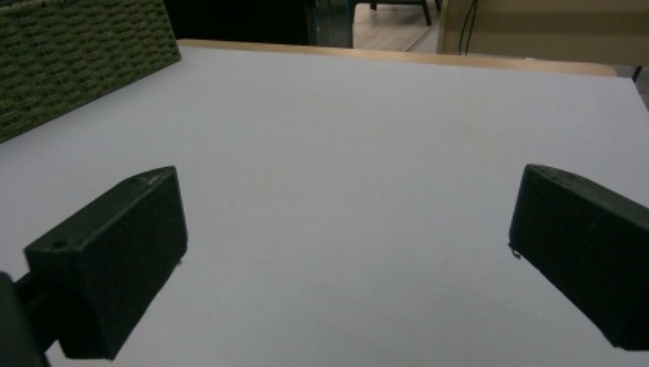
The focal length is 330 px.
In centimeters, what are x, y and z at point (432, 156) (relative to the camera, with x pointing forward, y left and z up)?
(27.0, -8.8, 2.2)

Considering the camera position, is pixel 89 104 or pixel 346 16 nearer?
pixel 89 104

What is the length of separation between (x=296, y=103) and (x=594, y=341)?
31.7 centimetres

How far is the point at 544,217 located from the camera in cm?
8.0

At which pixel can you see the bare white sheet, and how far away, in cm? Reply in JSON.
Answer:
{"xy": [345, 190], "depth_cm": 24.5}

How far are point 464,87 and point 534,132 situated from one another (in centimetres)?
10.7

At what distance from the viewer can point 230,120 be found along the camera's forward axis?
0.358 meters

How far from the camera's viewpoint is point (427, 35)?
111.16 inches

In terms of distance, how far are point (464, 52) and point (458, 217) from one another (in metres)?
1.488

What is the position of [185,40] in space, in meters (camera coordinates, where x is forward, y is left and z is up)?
(0.730, 0.305, 0.316)

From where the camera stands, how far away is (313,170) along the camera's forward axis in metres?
0.268

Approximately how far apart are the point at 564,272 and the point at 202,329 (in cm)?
15.9

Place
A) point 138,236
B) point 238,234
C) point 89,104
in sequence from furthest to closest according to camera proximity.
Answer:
point 89,104, point 238,234, point 138,236

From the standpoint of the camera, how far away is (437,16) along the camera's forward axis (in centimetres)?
325.9

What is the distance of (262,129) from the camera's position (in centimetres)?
33.3

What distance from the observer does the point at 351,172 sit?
0.858 feet

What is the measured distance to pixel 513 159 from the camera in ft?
0.847

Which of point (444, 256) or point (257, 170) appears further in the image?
point (257, 170)
